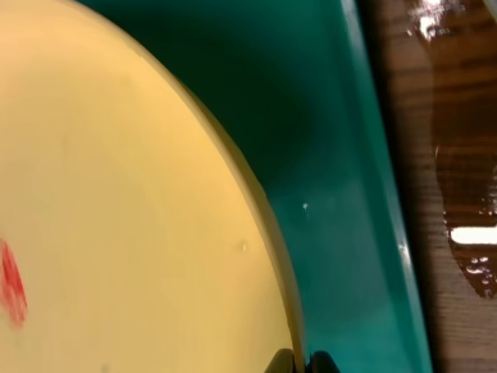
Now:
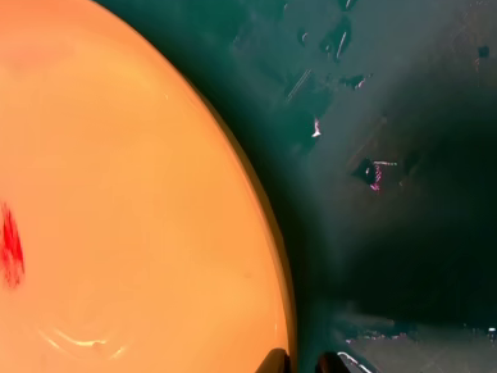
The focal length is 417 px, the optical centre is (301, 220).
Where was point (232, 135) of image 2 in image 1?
[124, 28]
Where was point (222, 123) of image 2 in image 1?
[114, 20]
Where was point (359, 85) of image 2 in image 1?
out of view
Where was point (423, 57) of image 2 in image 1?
out of view
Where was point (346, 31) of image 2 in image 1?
out of view
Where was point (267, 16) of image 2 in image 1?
out of view
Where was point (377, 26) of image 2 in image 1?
out of view
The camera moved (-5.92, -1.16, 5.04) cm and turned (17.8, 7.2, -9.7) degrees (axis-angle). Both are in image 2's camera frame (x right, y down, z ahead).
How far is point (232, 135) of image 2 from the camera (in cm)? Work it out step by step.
Same point in image 1: (124, 28)
Lens distortion: small
Corrected for the turn = (124, 28) rotated by (-17.8, -7.2, 9.7) degrees = (103, 133)
Shift in x = 103 - 232 = -129 px
Pixels from centre = 103 - 301 = -198 px
Depth = (focal length * move right - pixels from centre * move ahead) / shift = (417 * (-5.92) - (-198) * 5.04) / (-129) = (-2468.64 - (-997.92)) / (-129) = -1470.72 / (-129) = 11.4 cm
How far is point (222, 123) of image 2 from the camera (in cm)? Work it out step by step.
Same point in image 1: (114, 20)
Lens distortion: small
Corrected for the turn = (114, 20) rotated by (-17.8, -7.2, 9.7) degrees = (96, 125)
Shift in x = 96 - 222 = -126 px
Pixels from centre = 96 - 301 = -205 px
Depth = (focal length * move right - pixels from centre * move ahead) / shift = (417 * (-5.92) - (-205) * 5.04) / (-126) = (-2468.64 - (-1033.2)) / (-126) = -1435.44 / (-126) = 11.4 cm
